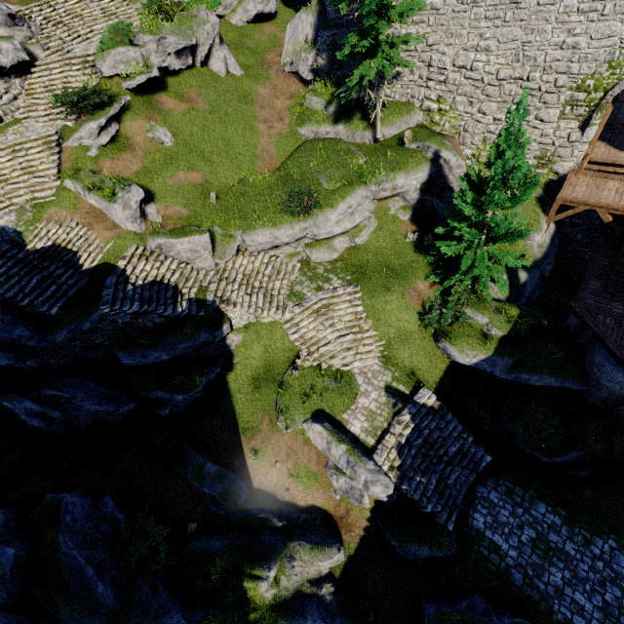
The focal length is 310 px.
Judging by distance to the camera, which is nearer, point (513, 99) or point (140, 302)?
point (140, 302)

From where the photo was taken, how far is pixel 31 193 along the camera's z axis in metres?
15.0

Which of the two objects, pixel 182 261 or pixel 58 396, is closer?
pixel 58 396

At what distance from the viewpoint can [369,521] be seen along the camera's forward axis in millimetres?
13023

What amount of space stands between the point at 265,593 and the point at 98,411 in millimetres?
9855

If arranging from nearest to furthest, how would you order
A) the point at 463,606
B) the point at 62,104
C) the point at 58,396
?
1. the point at 463,606
2. the point at 58,396
3. the point at 62,104

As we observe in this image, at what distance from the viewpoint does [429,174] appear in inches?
622

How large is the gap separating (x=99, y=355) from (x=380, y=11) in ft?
65.1

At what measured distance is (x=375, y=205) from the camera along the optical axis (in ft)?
53.4

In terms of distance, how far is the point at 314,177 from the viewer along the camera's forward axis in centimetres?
1694

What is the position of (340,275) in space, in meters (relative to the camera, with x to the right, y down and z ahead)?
(1.51, -1.92, 16.34)

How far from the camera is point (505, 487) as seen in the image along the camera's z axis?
42.7 ft

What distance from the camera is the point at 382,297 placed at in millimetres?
15289

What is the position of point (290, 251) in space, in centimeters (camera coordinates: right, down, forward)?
(-122, -338, 1728)

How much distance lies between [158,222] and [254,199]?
16.8 feet

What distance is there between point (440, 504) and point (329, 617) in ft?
18.6

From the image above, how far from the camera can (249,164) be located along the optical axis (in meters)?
18.4

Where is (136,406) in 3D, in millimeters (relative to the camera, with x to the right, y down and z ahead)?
(-8457, 4521, 14992)

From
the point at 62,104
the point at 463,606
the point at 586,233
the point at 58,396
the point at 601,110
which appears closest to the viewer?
the point at 463,606

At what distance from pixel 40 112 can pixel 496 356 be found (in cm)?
2621

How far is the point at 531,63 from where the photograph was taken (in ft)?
47.1

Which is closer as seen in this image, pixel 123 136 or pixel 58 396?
pixel 58 396

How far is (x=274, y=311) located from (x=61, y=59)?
17936 millimetres
